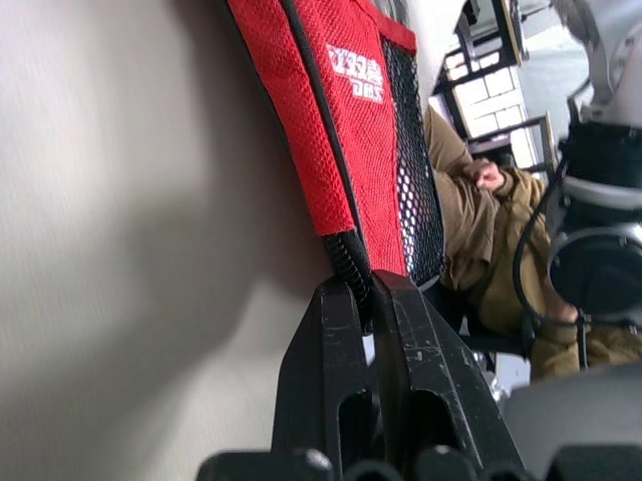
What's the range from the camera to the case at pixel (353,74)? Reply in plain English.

Looking through the camera, the case at pixel (353,74) is about 13.9 cm away.

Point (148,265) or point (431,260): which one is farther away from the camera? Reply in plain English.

Between point (148,265) and point (431,260), the more distant from the lens is point (431,260).

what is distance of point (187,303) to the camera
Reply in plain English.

Looking through the camera, point (187,303) is about 12.1 cm away.

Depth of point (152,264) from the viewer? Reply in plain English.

The distance between the lens and point (152,264) is 11.3 cm.

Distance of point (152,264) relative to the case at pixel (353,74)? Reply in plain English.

The actual distance between the case at pixel (353,74) and point (152,264) is close to 9.3 cm.

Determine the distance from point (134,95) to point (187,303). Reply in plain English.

In the real scene, point (134,95) and point (187,303) are separated by 6.4 cm, point to point.

